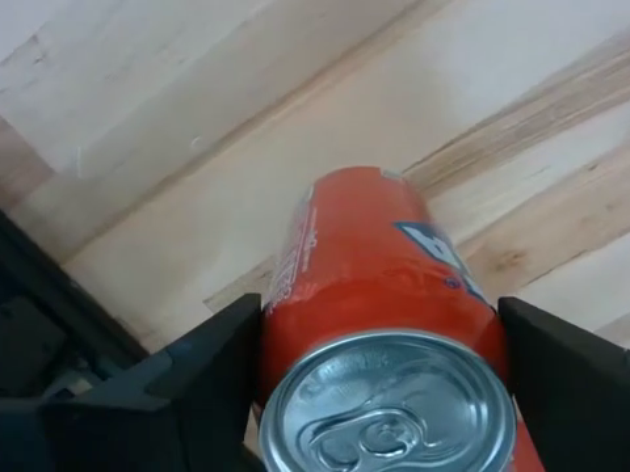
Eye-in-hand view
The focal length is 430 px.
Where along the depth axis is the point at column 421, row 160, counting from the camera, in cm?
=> approximately 18.9cm
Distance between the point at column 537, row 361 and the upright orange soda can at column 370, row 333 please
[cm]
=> approximately 3.5cm
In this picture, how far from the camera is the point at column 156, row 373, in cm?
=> approximately 6.7cm
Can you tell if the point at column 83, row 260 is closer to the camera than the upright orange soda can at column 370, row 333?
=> no
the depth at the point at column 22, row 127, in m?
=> approximately 0.193m
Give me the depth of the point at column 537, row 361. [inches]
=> approximately 3.2in
